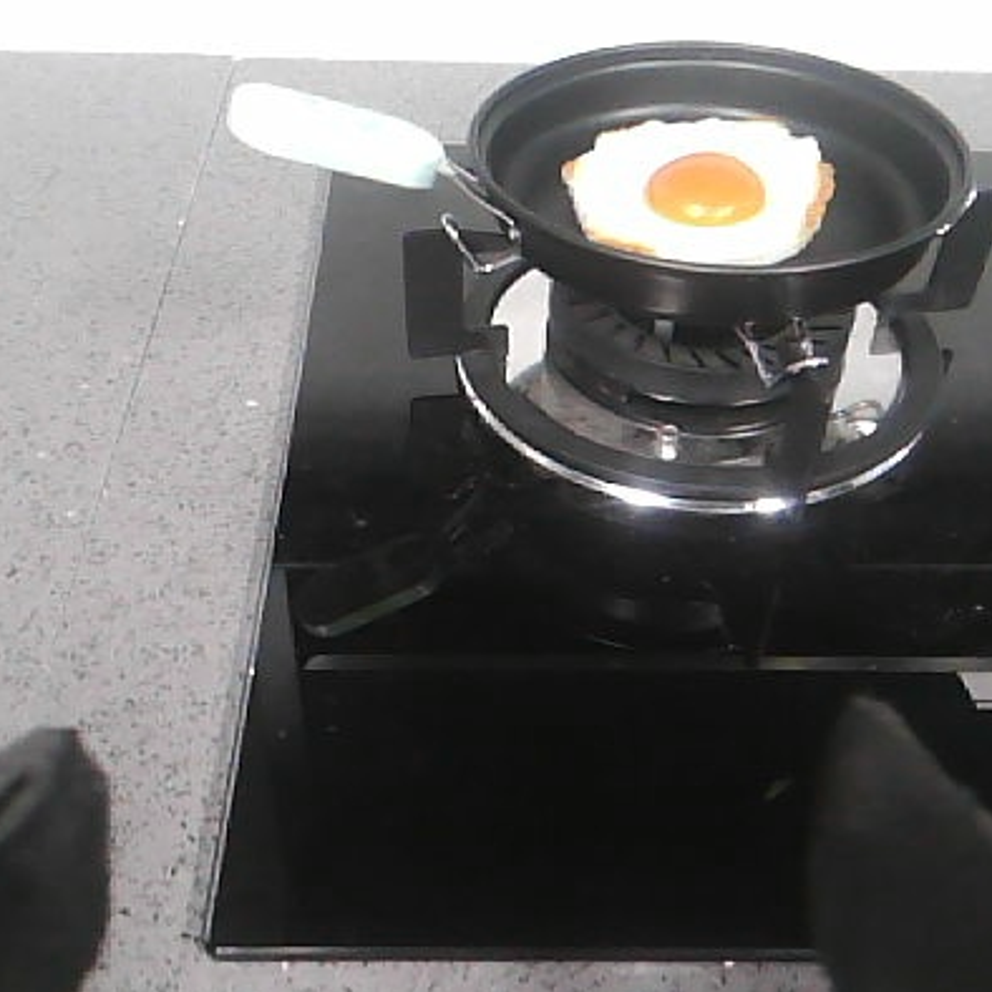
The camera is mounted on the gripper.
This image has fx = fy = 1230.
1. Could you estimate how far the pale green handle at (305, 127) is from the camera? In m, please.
I'd say 0.360 m.
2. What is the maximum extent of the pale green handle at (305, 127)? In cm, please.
My estimate is 6.5 cm.
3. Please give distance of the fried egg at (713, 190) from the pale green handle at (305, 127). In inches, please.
Close to 5.4 in.
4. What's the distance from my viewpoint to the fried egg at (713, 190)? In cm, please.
Looks like 40.9 cm.
